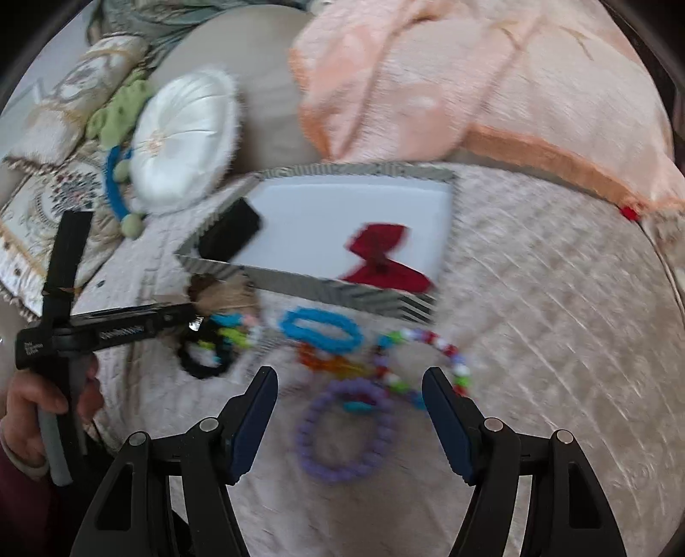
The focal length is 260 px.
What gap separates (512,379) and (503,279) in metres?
0.105

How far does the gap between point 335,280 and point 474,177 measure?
0.326m

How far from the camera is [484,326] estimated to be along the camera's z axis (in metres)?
0.195

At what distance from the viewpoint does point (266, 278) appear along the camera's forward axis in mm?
244

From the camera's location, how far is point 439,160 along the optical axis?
0.397 m

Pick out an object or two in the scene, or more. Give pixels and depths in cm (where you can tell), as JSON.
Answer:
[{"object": "tray", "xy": [326, 287], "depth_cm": 21.6}, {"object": "blue bracelet", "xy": [321, 330]}, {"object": "purple bracelet", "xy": [347, 429]}]

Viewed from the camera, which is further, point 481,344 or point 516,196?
point 516,196

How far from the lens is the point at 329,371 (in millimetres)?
194

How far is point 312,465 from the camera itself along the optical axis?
142 millimetres

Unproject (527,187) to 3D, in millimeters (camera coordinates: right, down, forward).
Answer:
(291, -186, 317)

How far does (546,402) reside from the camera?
0.462 feet

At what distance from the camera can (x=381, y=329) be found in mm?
213

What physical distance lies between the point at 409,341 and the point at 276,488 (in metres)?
0.146

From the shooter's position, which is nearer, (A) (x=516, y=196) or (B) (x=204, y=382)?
(B) (x=204, y=382)

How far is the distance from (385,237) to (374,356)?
12.3 centimetres

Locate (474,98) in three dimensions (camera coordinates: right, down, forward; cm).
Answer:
(20.0, -31.7, 27.7)

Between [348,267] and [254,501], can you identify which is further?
[348,267]

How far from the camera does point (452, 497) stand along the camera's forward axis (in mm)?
120
